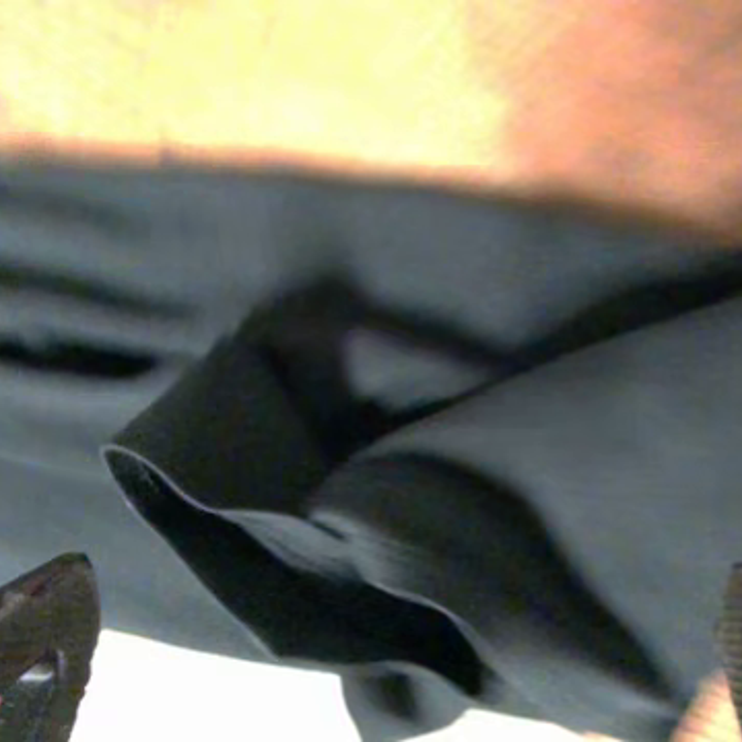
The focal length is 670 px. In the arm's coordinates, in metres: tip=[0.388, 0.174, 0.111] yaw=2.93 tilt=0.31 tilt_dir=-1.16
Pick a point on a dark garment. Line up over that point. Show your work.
Dark garment: at (650, 402)
Going straight down, the gripper lands at: (481, 410)
Gap right in the image ≈ 0.047 m
Gap up in the image ≈ 0.011 m
Image right, in the arm's axes = (cos(yaw), sin(yaw)) = (cos(2.93), sin(2.93)) = (-0.978, 0.210)
Image up, in the arm's axes = (-sin(yaw), cos(yaw)) = (-0.210, -0.978)
Move = gap right × image right + gap up × image up = 0.047 × (-0.978, 0.210) + 0.011 × (-0.210, -0.978) = (-0.048, -0.001) m
Target = tip + move = (0.388, 0.174) + (-0.048, -0.001) = (0.340, 0.173) m
Length of the move = √((-0.048)² + (-0.001)²) = 0.048 m
Lined up to begin with (within 0.02 m)? 0.048 ≥ 0.02, so no
